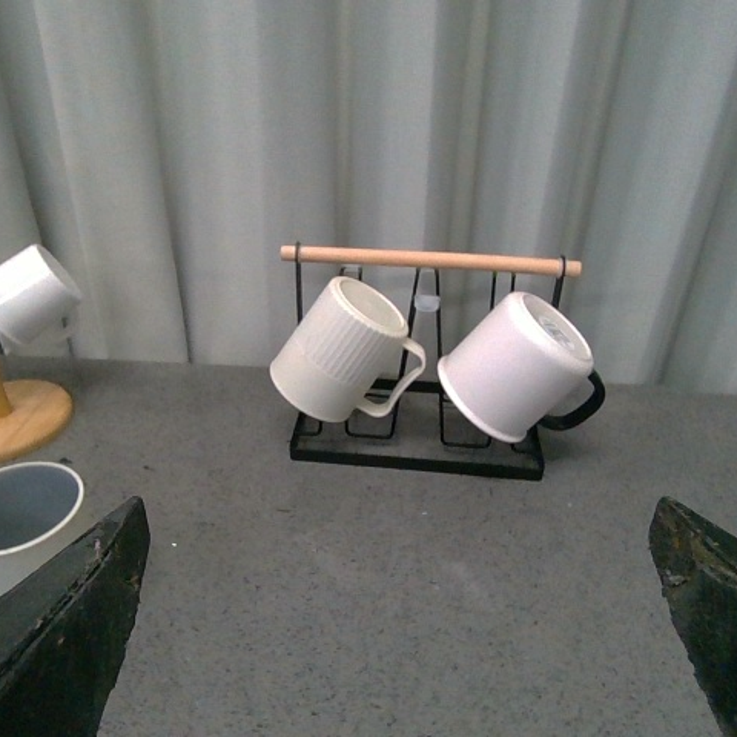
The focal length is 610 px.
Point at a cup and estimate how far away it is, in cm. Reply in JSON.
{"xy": [352, 333], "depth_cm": 46.7}
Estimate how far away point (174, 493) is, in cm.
51.8
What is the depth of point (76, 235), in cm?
64.6
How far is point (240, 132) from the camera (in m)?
0.568
